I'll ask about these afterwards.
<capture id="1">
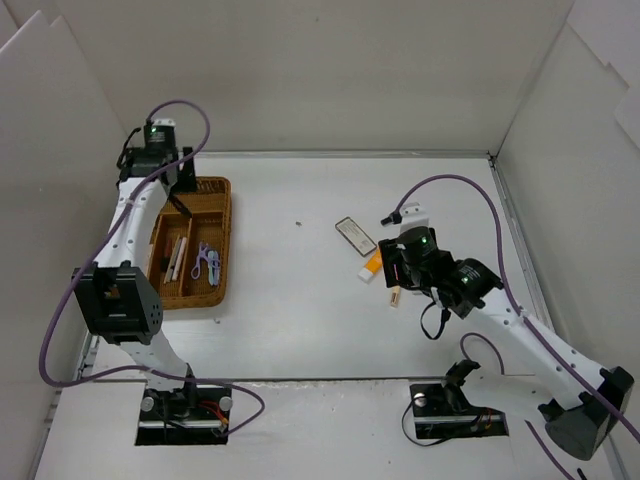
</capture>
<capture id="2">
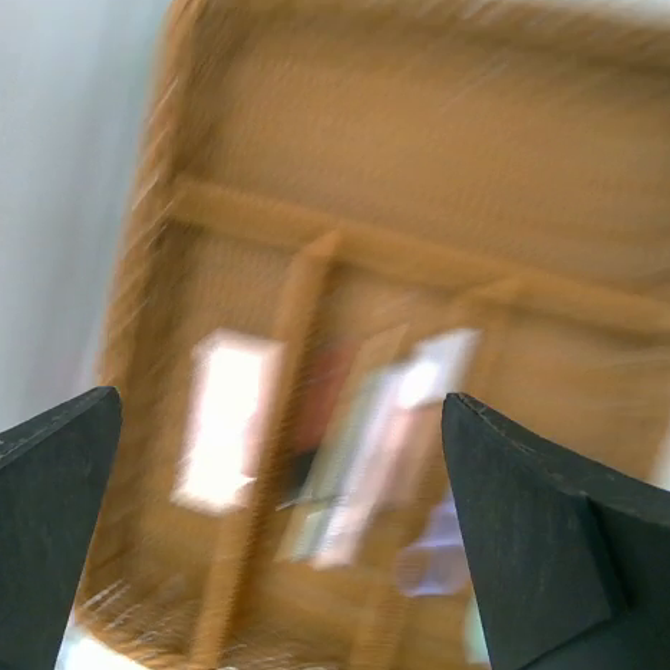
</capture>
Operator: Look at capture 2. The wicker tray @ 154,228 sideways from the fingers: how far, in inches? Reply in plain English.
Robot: 3.3 inches left to line up with the wicker tray @ 154,228.
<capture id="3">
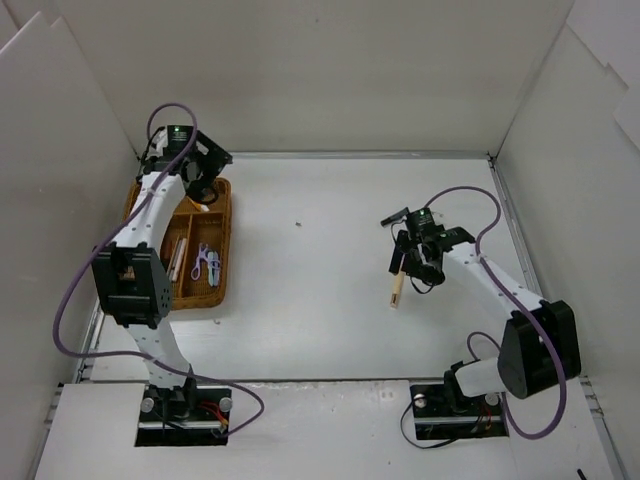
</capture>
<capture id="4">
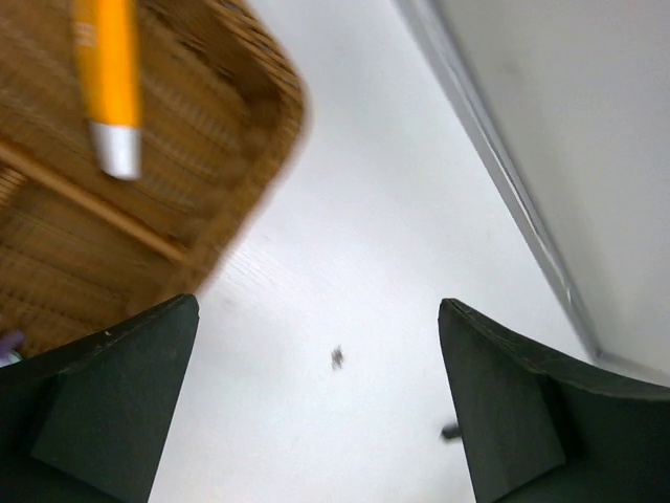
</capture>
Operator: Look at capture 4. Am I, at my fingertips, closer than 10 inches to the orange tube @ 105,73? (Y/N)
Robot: Y
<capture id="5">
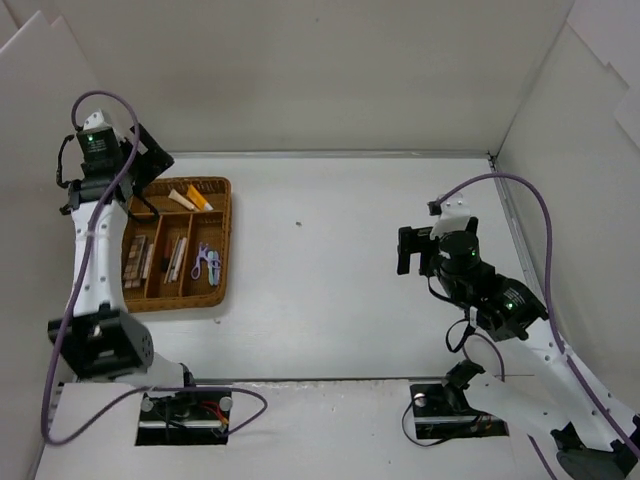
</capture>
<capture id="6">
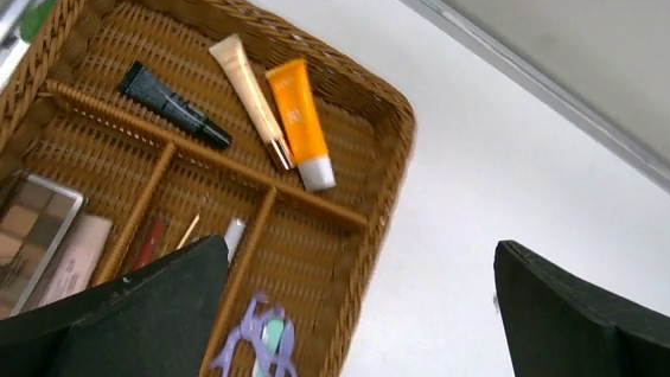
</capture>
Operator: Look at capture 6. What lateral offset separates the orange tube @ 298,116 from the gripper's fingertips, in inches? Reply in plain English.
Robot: Roughly 2.5 inches left.
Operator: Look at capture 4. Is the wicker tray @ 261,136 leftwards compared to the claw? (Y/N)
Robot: Y
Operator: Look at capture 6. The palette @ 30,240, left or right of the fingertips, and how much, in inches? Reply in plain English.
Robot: My estimate is 9.2 inches left.
